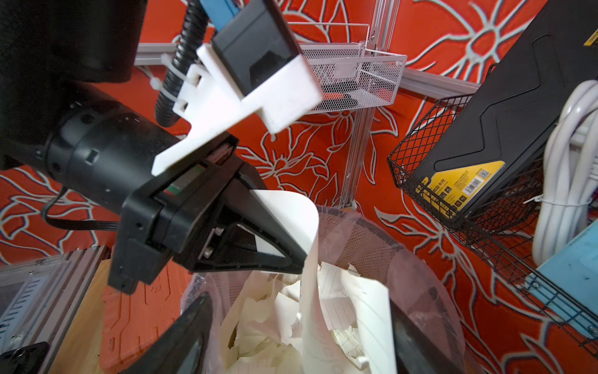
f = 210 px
Check whether the distance from the camera to the surface at (489,36) is below 0.7 m.
1. No 2. Yes
2. Yes

Depth check: which is nearer the camera, the surface at (103,155) or the surface at (263,151)?
1. the surface at (103,155) 2. the surface at (263,151)
1. the surface at (103,155)

How much farther from the camera is the surface at (78,159) than the surface at (191,359)?
1. 0.059 m 2. 0.241 m 3. 0.029 m 4. 0.119 m
3. 0.029 m

For the surface at (346,26) and the surface at (156,246), which is farther from the camera?
1. the surface at (346,26) 2. the surface at (156,246)
1. the surface at (346,26)

